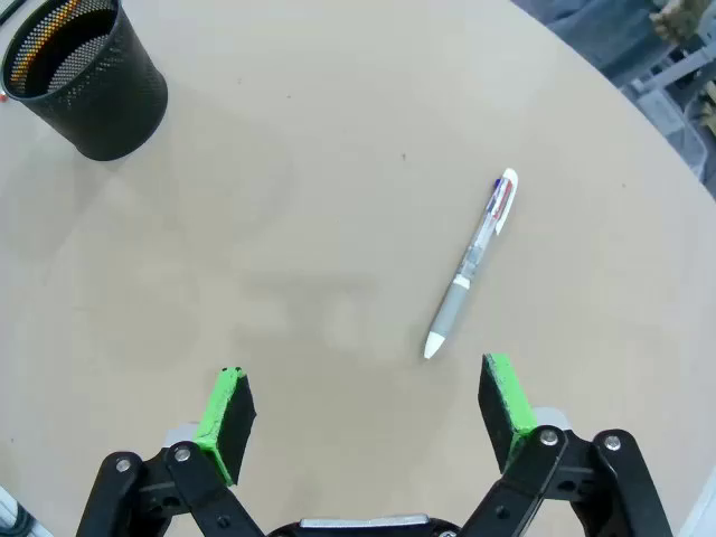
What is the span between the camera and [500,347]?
261 millimetres

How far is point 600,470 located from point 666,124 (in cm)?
194.3

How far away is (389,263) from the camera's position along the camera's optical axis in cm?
25.5

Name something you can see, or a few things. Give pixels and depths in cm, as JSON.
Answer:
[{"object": "silvery-white pen", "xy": [472, 263], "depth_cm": 25.9}, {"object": "holder", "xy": [84, 73], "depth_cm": 14.8}]

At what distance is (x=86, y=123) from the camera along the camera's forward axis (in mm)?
183

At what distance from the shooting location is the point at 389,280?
254 mm

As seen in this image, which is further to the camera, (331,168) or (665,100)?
(665,100)

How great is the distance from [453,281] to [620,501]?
0.652ft

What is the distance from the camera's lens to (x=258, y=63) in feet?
0.838

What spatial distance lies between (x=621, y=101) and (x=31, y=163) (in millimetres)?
504

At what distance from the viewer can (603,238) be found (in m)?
0.282

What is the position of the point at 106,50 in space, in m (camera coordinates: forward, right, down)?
(0.150, -0.124, -0.111)

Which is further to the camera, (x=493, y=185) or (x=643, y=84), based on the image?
(x=643, y=84)

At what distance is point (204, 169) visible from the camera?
0.244 m

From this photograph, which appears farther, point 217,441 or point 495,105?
point 495,105

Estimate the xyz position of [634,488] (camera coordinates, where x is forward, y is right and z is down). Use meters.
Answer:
(0.067, 0.062, 0.047)

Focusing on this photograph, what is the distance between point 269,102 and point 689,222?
39.4 centimetres

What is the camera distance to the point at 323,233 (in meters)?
0.251
